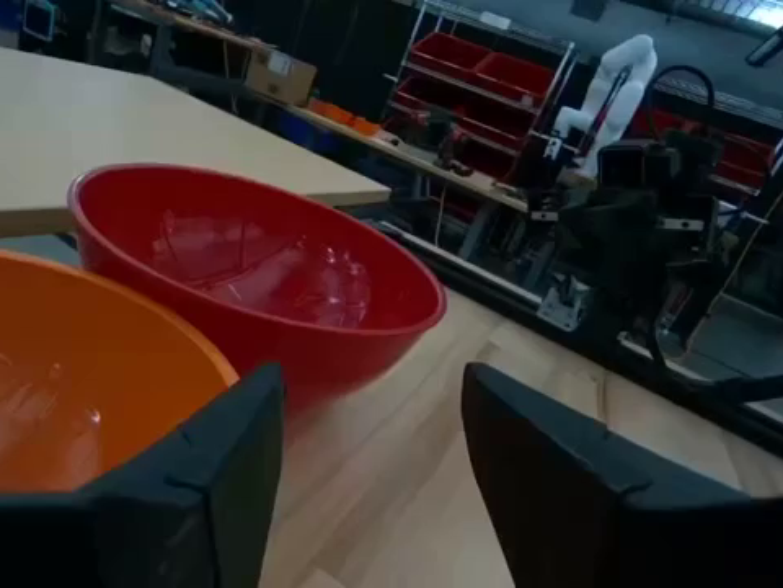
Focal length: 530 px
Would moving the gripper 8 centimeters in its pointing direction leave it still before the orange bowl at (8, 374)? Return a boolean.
True
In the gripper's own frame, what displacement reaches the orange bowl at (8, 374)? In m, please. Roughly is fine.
Left 0.17 meters, down 0.07 meters, forward 0.14 meters
